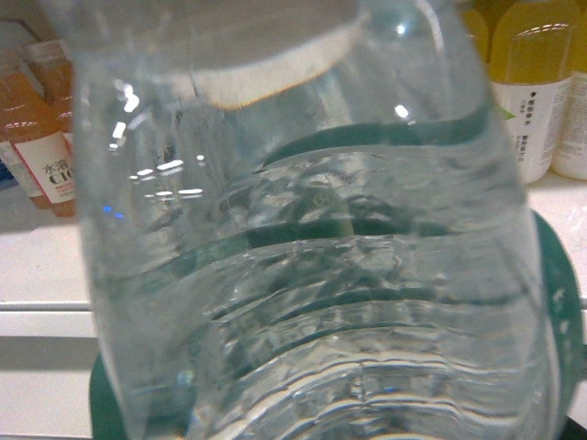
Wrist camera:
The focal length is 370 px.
Comparing the point at 561,65 with the point at 67,306, the nearer to the camera is the point at 561,65.
The point at 61,296 is at a depth of 34.0 centimetres.
In this image, the depth of the point at 50,185 is roughly 43.4 centimetres.
